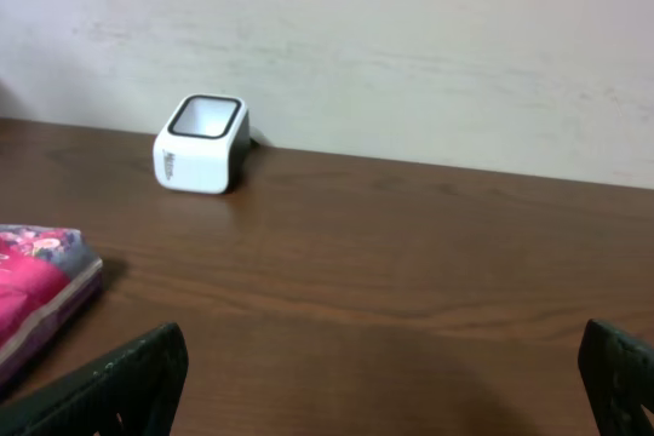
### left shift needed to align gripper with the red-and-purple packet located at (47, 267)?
yes

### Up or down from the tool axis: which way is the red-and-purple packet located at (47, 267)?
down

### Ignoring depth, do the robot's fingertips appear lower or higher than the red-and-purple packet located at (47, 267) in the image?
lower

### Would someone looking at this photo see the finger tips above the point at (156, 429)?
yes

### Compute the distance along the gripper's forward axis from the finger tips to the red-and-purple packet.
around 154 mm

